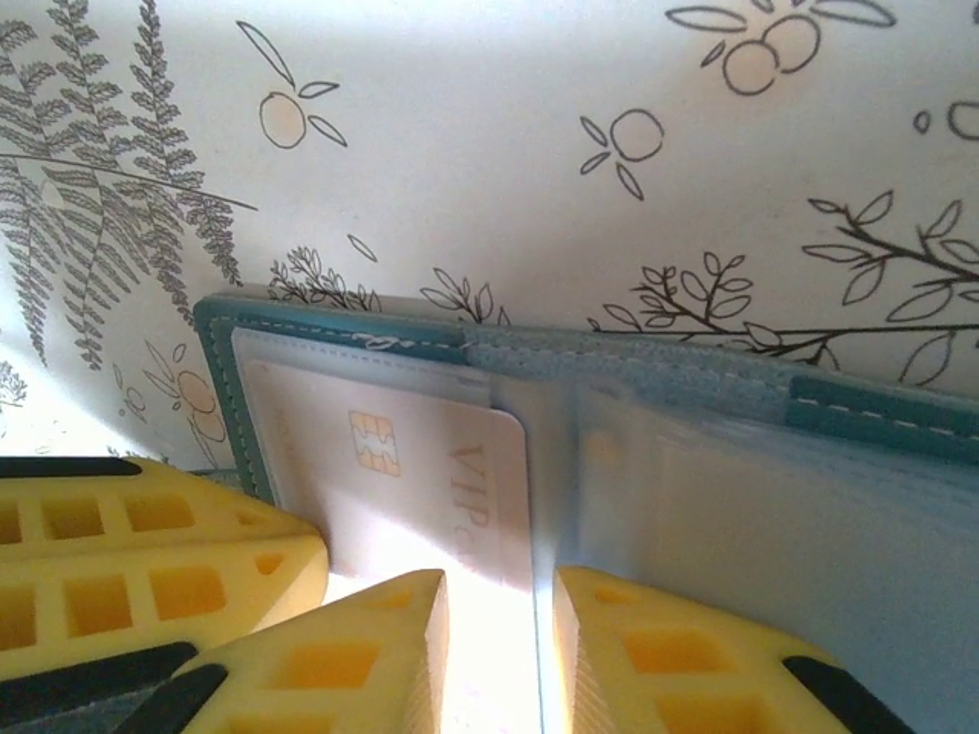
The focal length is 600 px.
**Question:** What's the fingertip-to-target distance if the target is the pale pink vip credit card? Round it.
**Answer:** about 2 cm

